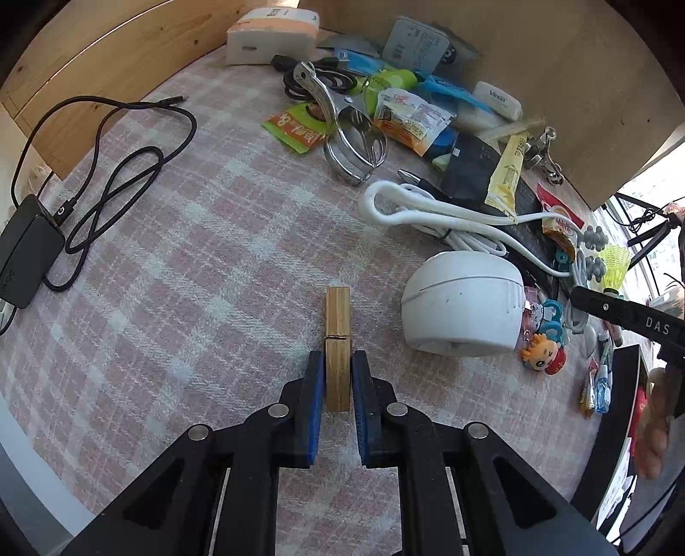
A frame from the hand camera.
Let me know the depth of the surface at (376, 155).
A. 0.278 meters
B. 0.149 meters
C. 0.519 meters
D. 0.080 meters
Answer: B. 0.149 meters
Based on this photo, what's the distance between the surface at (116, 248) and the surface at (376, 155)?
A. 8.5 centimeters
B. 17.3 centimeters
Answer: B. 17.3 centimeters
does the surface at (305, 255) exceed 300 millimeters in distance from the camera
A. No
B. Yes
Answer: A. No
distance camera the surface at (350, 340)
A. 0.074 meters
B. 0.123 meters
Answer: B. 0.123 meters
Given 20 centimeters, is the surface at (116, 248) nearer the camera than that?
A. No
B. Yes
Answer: B. Yes
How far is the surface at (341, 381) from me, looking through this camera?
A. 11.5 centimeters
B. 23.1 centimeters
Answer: A. 11.5 centimeters
